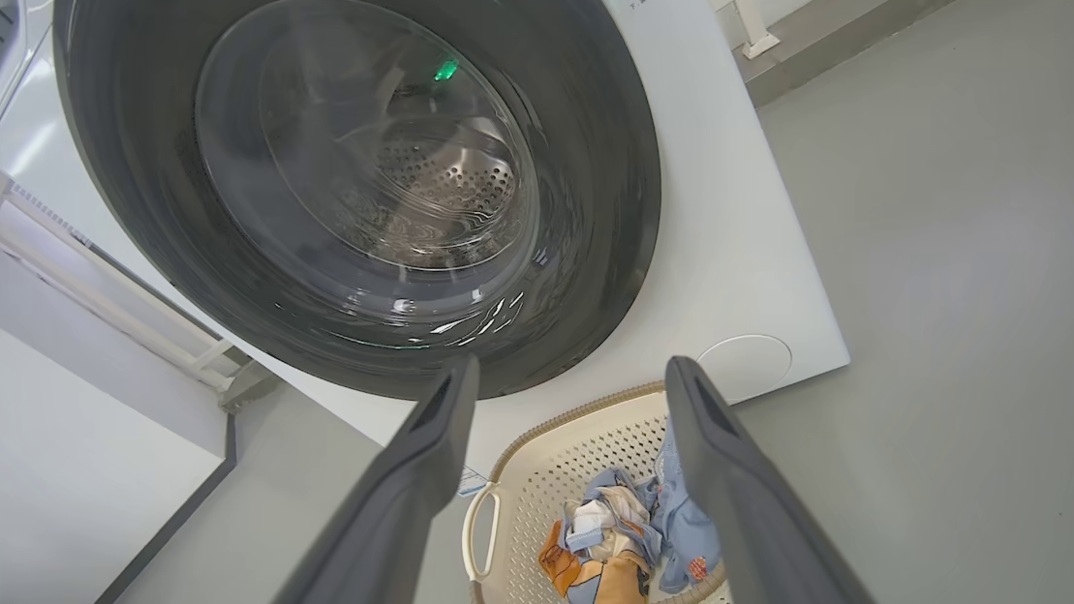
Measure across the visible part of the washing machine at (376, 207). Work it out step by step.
Real span ≈ 68.6 cm
Endpoints: (47, 207), (790, 207)
Span in the image = 790 − 47 = 743 px
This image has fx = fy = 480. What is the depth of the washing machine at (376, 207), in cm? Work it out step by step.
Distance = focal length × real span / span in the image = 480 × 68.6 / 743 = 44.3 cm
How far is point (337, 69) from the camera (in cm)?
36.9
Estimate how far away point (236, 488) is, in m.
1.314
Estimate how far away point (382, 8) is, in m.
0.313
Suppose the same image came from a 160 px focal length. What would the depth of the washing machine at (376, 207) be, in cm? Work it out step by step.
Distance = focal length × real span / span in the image = 160 × 68.6 / 743 = 14.8 cm
